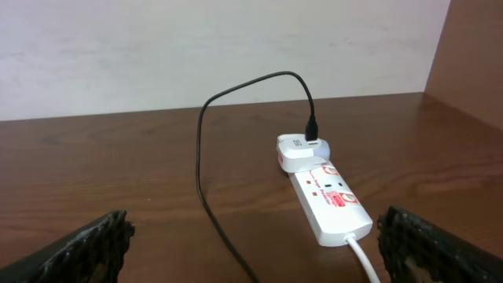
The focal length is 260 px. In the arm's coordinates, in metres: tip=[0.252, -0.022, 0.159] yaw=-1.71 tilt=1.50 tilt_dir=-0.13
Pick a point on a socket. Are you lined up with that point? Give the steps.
Socket: pixel (330, 200)
Where the gripper would land if it went straight down: below the image
Error right in the image: about 0.088 m
Error up in the image: about 0.164 m
Image right, in the arm's axes = (cos(yaw), sin(yaw)) = (cos(-1.71), sin(-1.71)) = (-0.139, -0.990)
Image up, in the arm's axes = (-sin(yaw), cos(yaw)) = (0.990, -0.139)
Move = error right * image right + error up * image up = 0.088 * (-0.139, -0.990) + 0.164 * (0.990, -0.139) = (0.150, -0.110) m
Goal = tip + move = (0.252, -0.022) + (0.150, -0.110) = (0.402, -0.132) m
Length of the move = sqrt(0.150^2 + (-0.110)^2) = 0.186 m
Lined up (within 0.02 m)? 0.186 >= 0.02, so no
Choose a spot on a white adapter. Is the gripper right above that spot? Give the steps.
White adapter: pixel (302, 152)
Where the gripper would land if it went straight down: below the image
Error right in the image: about 0.065 m
Error up in the image: about 0.228 m
Image right, in the arm's axes = (cos(yaw), sin(yaw)) = (cos(-1.71), sin(-1.71)) = (-0.139, -0.990)
Image up, in the arm's axes = (-sin(yaw), cos(yaw)) = (0.990, -0.139)
Move = error right * image right + error up * image up = 0.065 * (-0.139, -0.990) + 0.228 * (0.990, -0.139) = (0.217, -0.096) m
Goal = tip + move = (0.252, -0.022) + (0.217, -0.096) = (0.469, -0.118) m
Length of the move = sqrt(0.217^2 + (-0.096)^2) = 0.237 m
Lined up (within 0.02 m)? 0.237 >= 0.02, so no
